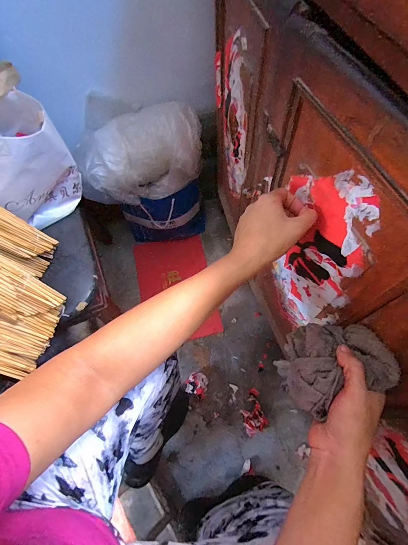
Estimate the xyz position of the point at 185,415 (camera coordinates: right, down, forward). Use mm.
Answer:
(-54, 412, 795)

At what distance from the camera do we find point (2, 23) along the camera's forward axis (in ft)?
1.776

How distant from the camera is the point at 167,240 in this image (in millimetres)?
1045

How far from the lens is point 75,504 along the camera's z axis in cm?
40.2

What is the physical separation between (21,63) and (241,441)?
1048 millimetres

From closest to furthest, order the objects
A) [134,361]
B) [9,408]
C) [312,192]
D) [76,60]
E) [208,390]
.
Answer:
[9,408] → [134,361] → [312,192] → [76,60] → [208,390]

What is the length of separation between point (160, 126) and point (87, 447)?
0.646 meters

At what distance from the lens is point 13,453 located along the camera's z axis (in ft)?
0.677

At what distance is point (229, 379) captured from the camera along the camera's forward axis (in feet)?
2.747

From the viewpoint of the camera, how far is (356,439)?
0.275 m

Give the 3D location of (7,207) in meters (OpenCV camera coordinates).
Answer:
(-0.363, -0.120, 0.510)

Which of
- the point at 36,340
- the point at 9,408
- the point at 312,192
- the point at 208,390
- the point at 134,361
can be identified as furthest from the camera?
the point at 208,390

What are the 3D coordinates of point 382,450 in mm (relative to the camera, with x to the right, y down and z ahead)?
(270, 269, 418)

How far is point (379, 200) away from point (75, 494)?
54.6 centimetres

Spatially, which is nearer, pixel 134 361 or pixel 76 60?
pixel 134 361

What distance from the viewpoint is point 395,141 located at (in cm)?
22.3

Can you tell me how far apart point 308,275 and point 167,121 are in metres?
0.479

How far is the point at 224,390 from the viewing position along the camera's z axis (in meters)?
0.825

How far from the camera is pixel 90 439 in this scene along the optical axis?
0.409 metres

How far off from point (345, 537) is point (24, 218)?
0.671 meters

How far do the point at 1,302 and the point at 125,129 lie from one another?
0.477m

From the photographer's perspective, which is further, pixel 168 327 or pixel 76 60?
pixel 76 60

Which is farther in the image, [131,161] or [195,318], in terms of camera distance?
[131,161]
